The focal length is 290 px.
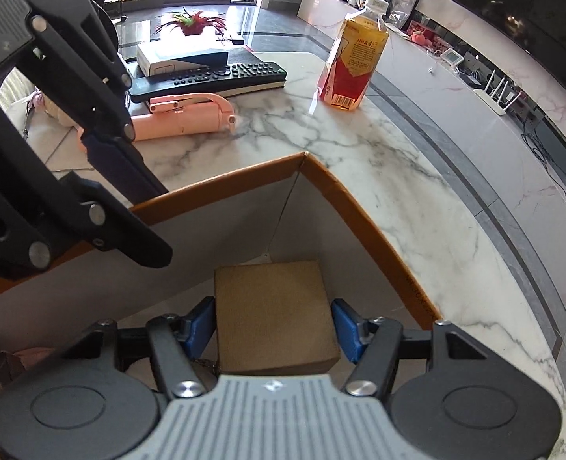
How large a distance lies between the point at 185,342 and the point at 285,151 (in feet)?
0.88

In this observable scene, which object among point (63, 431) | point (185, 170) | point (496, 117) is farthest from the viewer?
point (496, 117)

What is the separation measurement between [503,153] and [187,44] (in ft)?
5.58

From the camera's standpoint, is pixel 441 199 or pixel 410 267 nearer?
pixel 410 267

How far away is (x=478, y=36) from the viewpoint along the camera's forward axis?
3.876 feet

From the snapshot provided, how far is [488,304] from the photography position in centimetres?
27.9

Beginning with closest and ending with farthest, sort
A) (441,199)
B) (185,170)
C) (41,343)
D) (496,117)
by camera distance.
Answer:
(41,343) → (185,170) → (441,199) → (496,117)

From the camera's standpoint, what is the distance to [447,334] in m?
0.08

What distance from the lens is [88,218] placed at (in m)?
0.08

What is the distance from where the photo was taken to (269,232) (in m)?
0.18

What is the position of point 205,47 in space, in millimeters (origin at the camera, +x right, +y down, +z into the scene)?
(-107, -259, 344)

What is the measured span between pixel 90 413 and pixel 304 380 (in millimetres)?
48

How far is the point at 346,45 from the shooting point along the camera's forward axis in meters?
0.33

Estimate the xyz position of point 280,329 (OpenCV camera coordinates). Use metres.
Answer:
(-0.001, 0.041, 0.117)

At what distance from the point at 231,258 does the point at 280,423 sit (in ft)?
0.47

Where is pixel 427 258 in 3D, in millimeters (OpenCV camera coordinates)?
(157, 30, 289)

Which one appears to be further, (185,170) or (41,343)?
(185,170)

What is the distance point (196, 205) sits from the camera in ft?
0.42

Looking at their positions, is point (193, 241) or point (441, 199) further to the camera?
point (441, 199)

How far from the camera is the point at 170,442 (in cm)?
3.9

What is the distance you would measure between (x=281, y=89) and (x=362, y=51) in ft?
0.44

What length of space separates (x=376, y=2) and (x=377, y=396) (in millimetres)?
425

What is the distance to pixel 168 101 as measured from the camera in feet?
0.86
